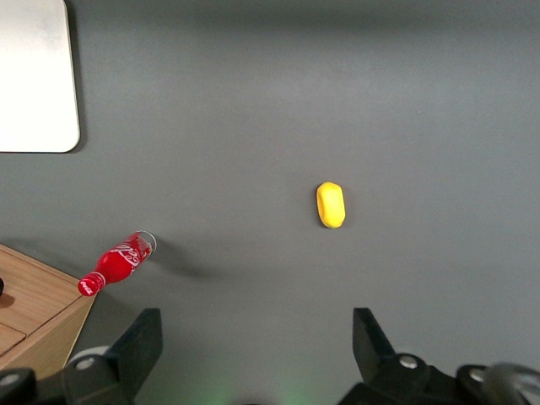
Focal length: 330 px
* **point x=40, y=356 z distance from camera:** 50 cm
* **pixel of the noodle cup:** no noodle cup visible
* **farther from lens, point x=45, y=392 or the coke bottle:** the coke bottle
